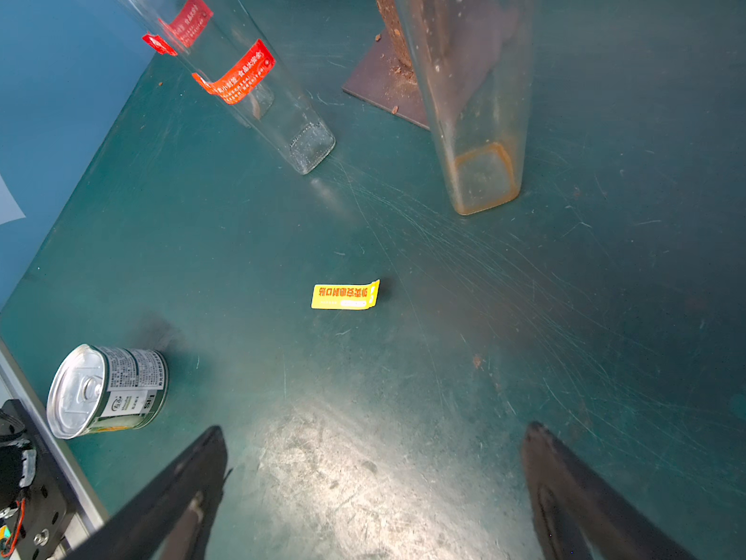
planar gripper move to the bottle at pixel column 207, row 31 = 0.115 meters to the left, 0.126 meters up
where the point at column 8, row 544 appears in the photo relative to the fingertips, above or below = below
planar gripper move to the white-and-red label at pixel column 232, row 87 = 0.110 meters to the left, 0.095 meters up
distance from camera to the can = 0.293 meters
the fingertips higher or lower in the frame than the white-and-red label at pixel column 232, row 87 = lower
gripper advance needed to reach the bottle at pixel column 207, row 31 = 0.206 meters
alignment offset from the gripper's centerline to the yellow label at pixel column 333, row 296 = 0.032 meters to the left, 0.066 meters down
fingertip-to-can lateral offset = 0.239 meters to the left
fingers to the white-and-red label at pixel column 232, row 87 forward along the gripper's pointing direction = 0.225 meters
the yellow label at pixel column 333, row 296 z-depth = 0.295 meters
